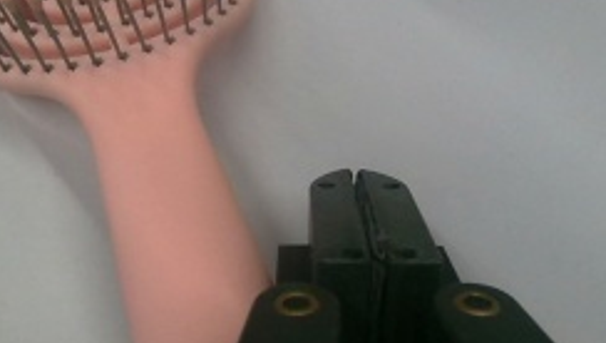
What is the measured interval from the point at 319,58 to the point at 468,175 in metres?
0.045

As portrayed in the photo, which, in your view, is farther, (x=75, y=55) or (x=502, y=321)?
(x=75, y=55)

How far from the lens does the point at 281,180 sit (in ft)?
0.387

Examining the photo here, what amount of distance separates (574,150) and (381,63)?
0.050m

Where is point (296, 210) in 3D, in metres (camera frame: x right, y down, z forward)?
(-0.001, 0.008, 0.115)

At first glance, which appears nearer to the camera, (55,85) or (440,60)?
(55,85)

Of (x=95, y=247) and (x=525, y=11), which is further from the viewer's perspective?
(x=525, y=11)

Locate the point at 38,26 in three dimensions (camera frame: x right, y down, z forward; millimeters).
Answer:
(-53, -29, 109)

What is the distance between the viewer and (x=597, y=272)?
0.371 ft

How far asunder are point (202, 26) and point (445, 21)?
2.58 inches

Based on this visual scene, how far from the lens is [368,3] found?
0.461ft

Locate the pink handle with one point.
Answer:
[167,244]

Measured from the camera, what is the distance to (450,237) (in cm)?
11.5

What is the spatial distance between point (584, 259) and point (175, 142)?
0.289ft

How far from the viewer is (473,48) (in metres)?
0.137

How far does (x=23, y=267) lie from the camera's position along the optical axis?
0.107 metres

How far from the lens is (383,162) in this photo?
12.1cm

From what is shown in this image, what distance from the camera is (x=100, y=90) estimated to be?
0.098 metres
